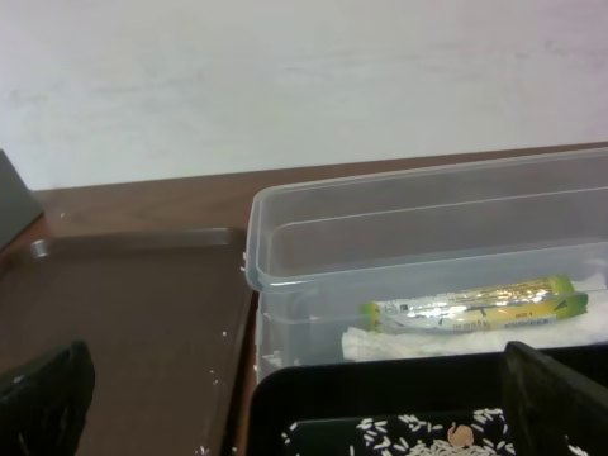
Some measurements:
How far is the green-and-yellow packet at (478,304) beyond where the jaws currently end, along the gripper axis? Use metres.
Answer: The green-and-yellow packet at (478,304): 0.146 metres.
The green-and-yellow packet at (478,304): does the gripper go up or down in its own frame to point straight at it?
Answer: You'd move down.
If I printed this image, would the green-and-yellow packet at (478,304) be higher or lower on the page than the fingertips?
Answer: The green-and-yellow packet at (478,304) is higher in the image.
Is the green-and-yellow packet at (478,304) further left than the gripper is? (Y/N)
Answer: N
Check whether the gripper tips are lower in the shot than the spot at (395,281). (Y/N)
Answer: Y.
